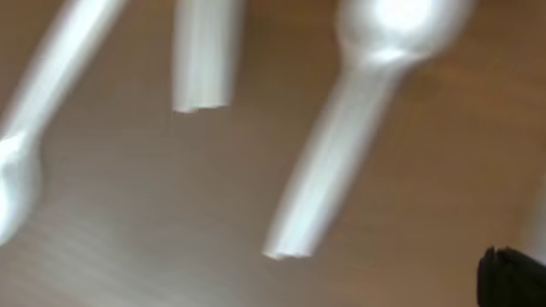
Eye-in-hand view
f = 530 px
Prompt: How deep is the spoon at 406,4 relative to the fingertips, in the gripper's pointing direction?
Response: 176 millimetres

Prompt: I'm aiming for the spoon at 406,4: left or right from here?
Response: Right

